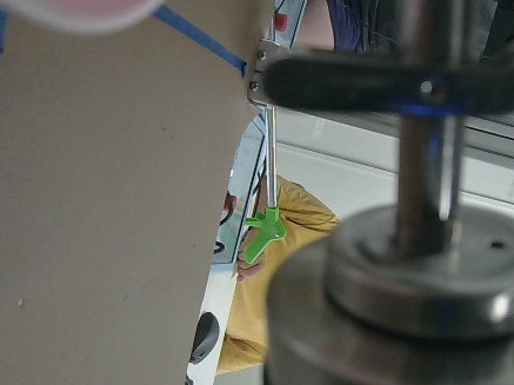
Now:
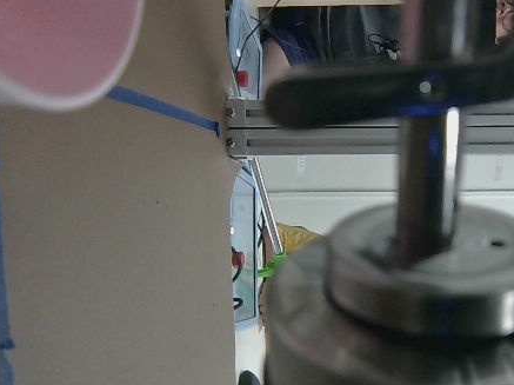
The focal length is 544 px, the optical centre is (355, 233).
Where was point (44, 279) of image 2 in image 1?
[24, 183]
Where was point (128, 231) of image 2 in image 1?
[126, 152]
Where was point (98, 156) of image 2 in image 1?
[113, 66]
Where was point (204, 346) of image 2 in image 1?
[174, 284]
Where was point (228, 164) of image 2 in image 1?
[246, 107]
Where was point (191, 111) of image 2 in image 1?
[221, 43]
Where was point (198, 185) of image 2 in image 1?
[209, 121]
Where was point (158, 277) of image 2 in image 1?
[145, 206]
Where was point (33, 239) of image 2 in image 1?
[23, 139]
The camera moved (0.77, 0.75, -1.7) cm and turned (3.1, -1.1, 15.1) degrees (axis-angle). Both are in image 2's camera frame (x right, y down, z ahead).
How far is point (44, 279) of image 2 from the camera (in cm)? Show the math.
Same point in image 1: (24, 183)
Lens distortion: small
Corrected for the turn = (24, 183) rotated by (-3.1, 1.1, -15.1) degrees = (40, 298)
Parallax in y = 298 - 279 = 19 px
Pixels from centre = 298 - 233 = 65 px
Depth = (focal length * move down - pixels from centre * move ahead) / parallax = (544 * 0.75 - 65 * (-1.7)) / 19 = (408 - (-110.5)) / 19 = 518.5 / 19 = 27.3 cm
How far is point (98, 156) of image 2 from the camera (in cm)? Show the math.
Same point in image 1: (113, 66)
Lens distortion: small
Corrected for the turn = (113, 66) rotated by (-3.1, 1.1, -15.1) degrees = (98, 164)
Parallax in y = 164 - 156 = 8 px, too small to triangulate
Depth by eye ≈ 33.1 cm
